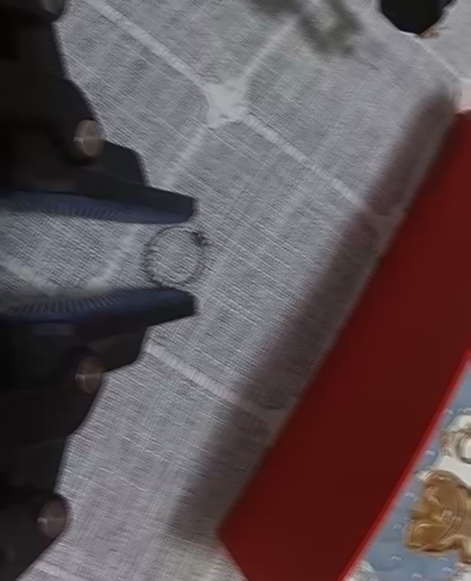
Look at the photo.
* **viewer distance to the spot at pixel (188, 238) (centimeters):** 12.6
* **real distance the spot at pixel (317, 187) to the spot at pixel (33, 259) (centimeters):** 8.4
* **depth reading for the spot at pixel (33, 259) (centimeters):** 11.2
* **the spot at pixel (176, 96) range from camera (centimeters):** 12.3
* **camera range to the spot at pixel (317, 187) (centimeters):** 13.9
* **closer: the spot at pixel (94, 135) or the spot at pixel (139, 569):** spot at pixel (94, 135)
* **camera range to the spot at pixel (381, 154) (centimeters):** 14.6
